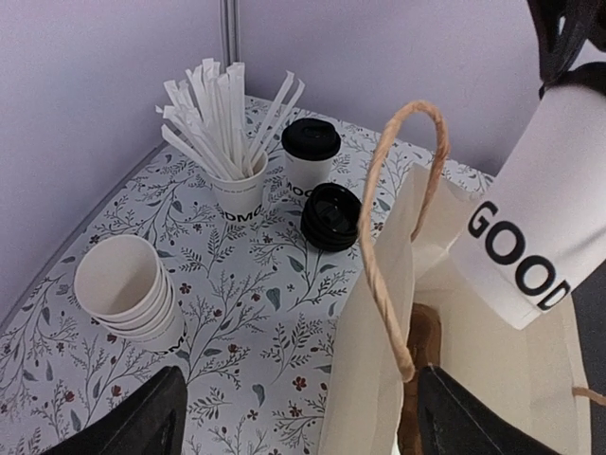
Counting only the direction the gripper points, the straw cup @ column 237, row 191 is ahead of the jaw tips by 13.3 in.
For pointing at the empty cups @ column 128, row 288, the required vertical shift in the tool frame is down.
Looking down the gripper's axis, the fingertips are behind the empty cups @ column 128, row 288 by 7.5 in.
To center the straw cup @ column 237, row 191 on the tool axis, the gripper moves 3.4 in to the left and 2.2 in down.
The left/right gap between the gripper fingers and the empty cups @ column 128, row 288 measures 7.4 in to the left.
